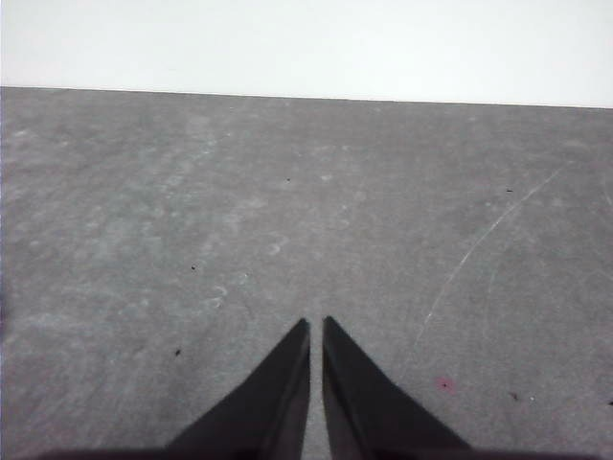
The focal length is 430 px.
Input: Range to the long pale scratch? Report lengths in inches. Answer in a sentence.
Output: Measured from the camera, the long pale scratch is 13.7 inches away.
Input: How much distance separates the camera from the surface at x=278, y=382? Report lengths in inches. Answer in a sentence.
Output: Relative to the camera, the surface at x=278, y=382 sits at a depth of 3.4 inches.
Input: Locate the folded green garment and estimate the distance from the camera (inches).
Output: I can't tell, because I don't see any folded green garment.
